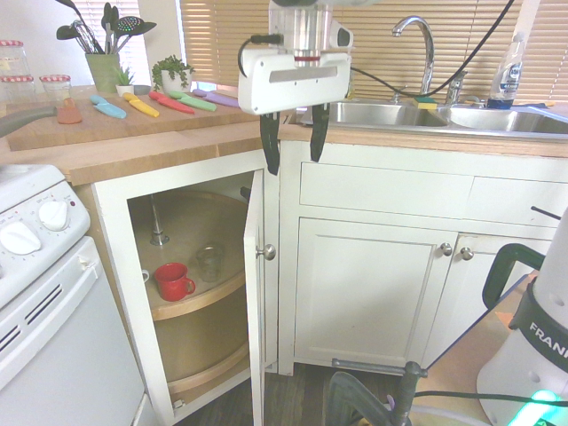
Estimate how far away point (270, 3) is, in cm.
44.9
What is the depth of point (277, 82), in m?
0.462
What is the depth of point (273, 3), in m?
0.441
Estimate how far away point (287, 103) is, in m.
0.487
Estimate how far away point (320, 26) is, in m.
0.443
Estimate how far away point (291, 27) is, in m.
0.439
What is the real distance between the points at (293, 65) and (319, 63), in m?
0.053
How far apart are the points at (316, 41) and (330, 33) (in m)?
0.029
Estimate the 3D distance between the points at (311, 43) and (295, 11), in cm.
4.0
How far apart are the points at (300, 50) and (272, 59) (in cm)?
4.7
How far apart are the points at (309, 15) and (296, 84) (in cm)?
8.7
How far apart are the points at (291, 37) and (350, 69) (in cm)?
13.5
